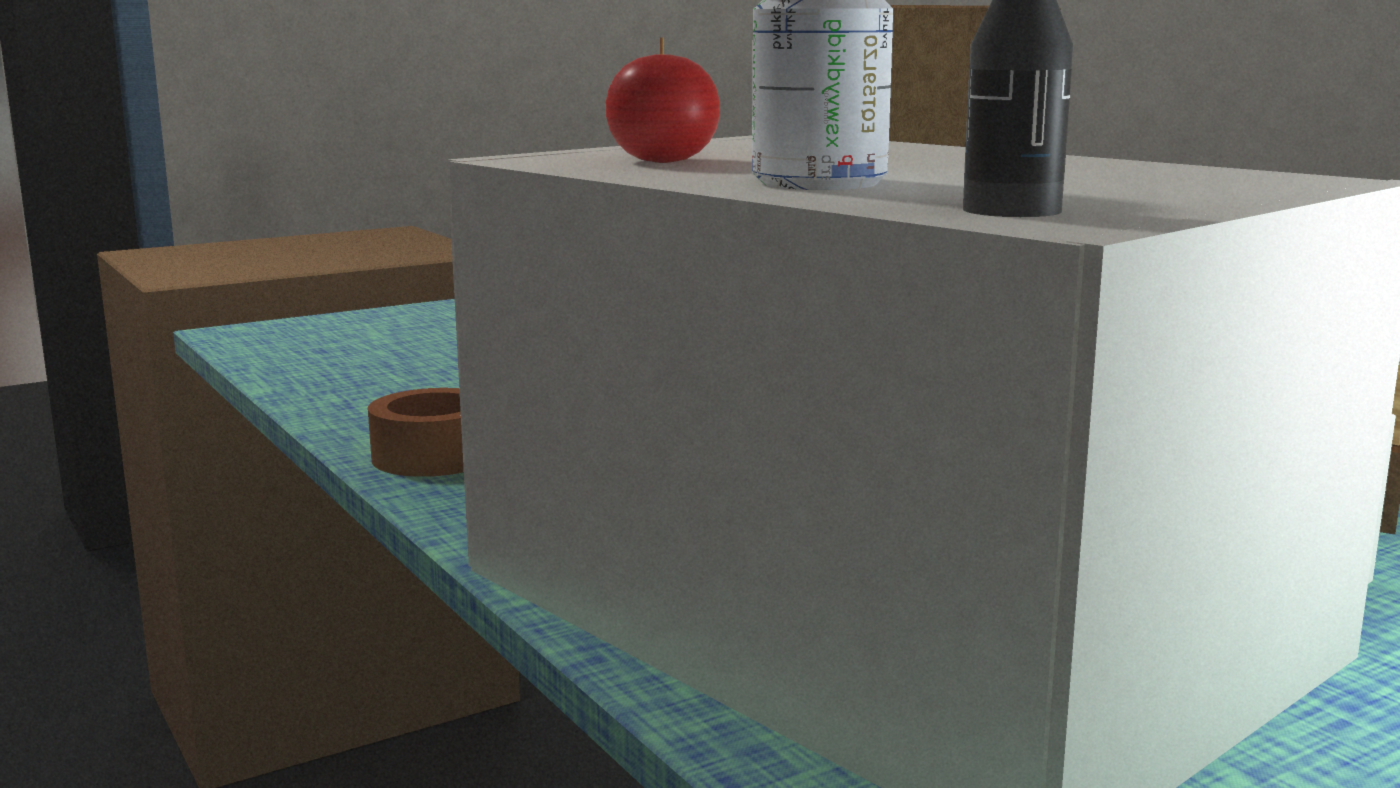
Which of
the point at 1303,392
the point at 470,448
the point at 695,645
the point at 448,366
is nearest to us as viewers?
the point at 1303,392

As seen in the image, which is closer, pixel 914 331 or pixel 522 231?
pixel 914 331

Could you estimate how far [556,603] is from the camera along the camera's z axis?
859 mm

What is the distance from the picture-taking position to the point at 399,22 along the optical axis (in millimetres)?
4837

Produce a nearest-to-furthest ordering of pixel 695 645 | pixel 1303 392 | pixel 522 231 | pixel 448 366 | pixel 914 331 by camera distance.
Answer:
pixel 914 331 < pixel 1303 392 < pixel 695 645 < pixel 522 231 < pixel 448 366

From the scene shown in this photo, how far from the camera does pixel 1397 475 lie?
982 mm

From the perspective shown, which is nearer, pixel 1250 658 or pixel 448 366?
pixel 1250 658

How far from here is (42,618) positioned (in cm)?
291.8

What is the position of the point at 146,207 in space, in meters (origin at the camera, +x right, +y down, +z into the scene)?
(-1.331, -0.449, 3.234)

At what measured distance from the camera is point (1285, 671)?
0.73 meters

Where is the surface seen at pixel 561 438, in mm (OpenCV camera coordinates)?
(-85, 27, 821)

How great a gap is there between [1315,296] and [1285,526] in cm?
12.0

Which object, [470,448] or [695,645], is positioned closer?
[695,645]

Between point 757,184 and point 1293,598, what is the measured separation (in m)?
0.36

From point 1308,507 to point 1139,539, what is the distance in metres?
0.17

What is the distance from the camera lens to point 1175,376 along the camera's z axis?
583 millimetres

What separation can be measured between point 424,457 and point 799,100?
55.5cm

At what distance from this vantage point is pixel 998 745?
0.61 metres

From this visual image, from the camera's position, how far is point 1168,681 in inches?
25.09

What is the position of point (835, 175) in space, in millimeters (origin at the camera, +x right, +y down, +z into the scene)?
(70, -113, 698)

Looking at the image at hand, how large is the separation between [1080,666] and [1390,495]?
1.763ft

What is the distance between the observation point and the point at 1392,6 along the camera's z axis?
3.68 metres

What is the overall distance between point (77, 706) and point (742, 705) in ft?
7.24
